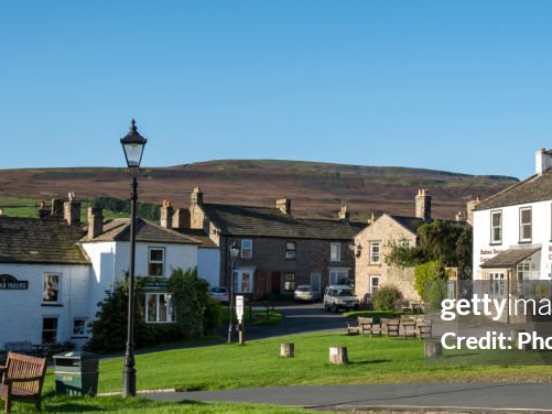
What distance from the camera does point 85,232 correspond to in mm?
54800

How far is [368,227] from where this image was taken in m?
68.2

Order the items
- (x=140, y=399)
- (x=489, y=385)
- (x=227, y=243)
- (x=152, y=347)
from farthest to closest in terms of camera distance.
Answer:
(x=227, y=243) → (x=152, y=347) → (x=489, y=385) → (x=140, y=399)

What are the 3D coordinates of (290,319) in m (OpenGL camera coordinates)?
(0.88, -6.83, -56.33)

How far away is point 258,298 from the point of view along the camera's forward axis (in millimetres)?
77141

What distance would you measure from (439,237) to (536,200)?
13.8m

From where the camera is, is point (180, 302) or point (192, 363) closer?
point (192, 363)

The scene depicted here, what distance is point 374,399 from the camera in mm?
19224

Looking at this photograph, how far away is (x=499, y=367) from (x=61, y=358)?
507 inches

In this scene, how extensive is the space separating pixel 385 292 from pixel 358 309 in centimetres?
279

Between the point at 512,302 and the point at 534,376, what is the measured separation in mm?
10246

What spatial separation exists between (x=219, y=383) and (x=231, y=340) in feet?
69.8

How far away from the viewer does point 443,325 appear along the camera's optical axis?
3336 centimetres

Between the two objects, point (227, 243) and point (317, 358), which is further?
point (227, 243)

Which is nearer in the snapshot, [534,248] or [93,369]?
[93,369]

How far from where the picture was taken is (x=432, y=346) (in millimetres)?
28574

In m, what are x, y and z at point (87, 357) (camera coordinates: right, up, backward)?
(-3.76, -3.01, -18.81)

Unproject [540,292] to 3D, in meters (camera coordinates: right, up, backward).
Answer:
(11.37, -3.68, -39.64)

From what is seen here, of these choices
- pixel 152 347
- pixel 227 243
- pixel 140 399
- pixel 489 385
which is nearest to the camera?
pixel 140 399

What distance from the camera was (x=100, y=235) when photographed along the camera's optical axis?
174 ft

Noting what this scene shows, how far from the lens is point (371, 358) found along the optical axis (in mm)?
30042

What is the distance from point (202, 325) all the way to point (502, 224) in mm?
17158

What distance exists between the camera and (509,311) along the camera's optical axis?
32324 millimetres
